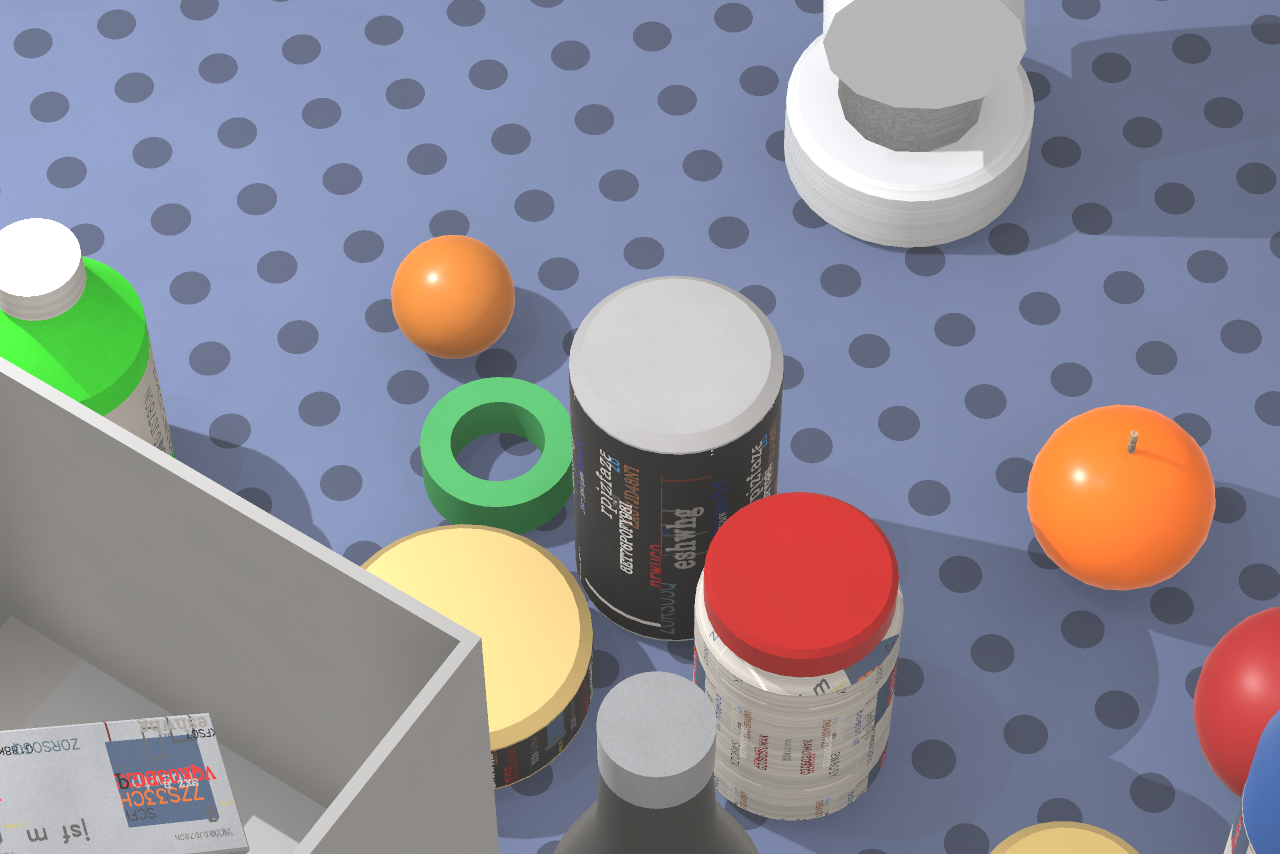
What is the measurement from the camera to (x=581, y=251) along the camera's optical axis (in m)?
1.225

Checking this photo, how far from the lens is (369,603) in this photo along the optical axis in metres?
0.959

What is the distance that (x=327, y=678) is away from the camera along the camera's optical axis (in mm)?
1018

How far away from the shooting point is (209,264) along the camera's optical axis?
122.3 centimetres

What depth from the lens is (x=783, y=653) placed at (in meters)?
1.012

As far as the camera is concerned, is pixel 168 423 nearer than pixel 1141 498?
No

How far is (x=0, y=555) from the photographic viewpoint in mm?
1104

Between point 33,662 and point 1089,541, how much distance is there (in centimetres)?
34.7

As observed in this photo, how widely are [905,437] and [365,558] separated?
190 mm

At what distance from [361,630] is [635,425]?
0.115 metres

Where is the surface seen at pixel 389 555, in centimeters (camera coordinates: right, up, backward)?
(-8.1, -4.2, -111.5)

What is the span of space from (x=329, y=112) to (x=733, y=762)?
322mm

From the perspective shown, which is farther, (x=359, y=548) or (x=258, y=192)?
(x=258, y=192)

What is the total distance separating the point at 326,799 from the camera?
1094 millimetres

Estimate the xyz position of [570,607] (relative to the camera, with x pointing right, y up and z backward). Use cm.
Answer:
(-2.2, -5.8, -110.4)

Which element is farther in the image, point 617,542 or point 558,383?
point 558,383

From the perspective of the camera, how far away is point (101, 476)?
3.298 ft

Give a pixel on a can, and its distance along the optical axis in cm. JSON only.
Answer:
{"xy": [667, 441], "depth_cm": 103.7}
